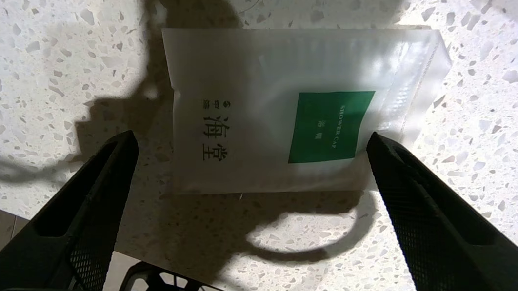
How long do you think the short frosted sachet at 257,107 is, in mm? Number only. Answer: 96
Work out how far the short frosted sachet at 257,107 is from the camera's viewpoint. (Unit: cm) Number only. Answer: 11.8
